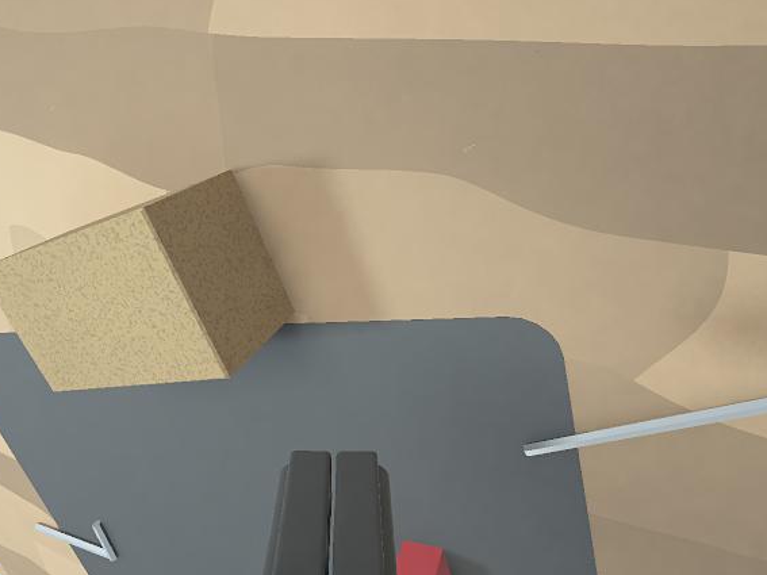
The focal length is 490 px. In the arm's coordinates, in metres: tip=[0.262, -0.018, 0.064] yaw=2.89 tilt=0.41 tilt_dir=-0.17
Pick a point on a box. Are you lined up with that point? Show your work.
Box: pixel (146, 292)
Spot straight below the gripper: (432, 296)
Gap right in the image ≈ -0.075 m
Gap up in the image ≈ 0.006 m
Image right, in the arm's axes = (cos(yaw), sin(yaw)) = (cos(2.89), sin(2.89)) = (-0.969, 0.249)
Image up, in the arm's axes = (-sin(yaw), cos(yaw)) = (-0.249, -0.969)
Move = gap right * image right + gap up * image up = -0.075 * (-0.969, 0.249) + 0.006 * (-0.249, -0.969) = (0.071, -0.024) m
Target = tip + move = (0.262, -0.018) + (0.071, -0.024) = (0.333, -0.042) m
Distance to move = sqrt(0.071^2 + (-0.024)^2) = 0.075 m
Lined up (within 0.02 m)? 0.075 >= 0.02, so no
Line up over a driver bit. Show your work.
Driver bit: pixel (658, 425)
Spot straight below the gripper: (432, 296)
Gap right in the image ≈ 0.066 m
Gap up in the image ≈ -0.022 m
Image right, in the arm's axes = (cos(yaw), sin(yaw)) = (cos(2.89), sin(2.89)) = (-0.969, 0.249)
Image up, in the arm's axes = (-sin(yaw), cos(yaw)) = (-0.249, -0.969)
Move = gap right * image right + gap up * image up = 0.066 * (-0.969, 0.249) + (-0.022) * (-0.249, -0.969) = (-0.058, 0.038) m
Target = tip + move = (0.262, -0.018) + (-0.058, 0.038) = (0.204, 0.020) m
Distance to move = sqrt((-0.058)^2 + 0.038^2) = 0.069 m
Lined up to begin with (within 0.02 m)? 0.069 >= 0.02, so no
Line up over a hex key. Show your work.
Hex key: pixel (81, 541)
Spot straight below the gripper: (432, 296)
Gap right in the image ≈ -0.233 m
Gap up in the image ≈ -0.258 m
Image right, in the arm's axes = (cos(yaw), sin(yaw)) = (cos(2.89), sin(2.89)) = (-0.969, 0.249)
Image up, in the arm's axes = (-sin(yaw), cos(yaw)) = (-0.249, -0.969)
Move = gap right * image right + gap up * image up = -0.233 * (-0.969, 0.249) + (-0.258) * (-0.249, -0.969) = (0.290, 0.192) m
Target = tip + move = (0.262, -0.018) + (0.290, 0.192) = (0.552, 0.174) m
Distance to move = sqrt(0.290^2 + 0.192^2) = 0.348 m
Lined up to begin with (within 0.02 m)? 0.348 >= 0.02, so no
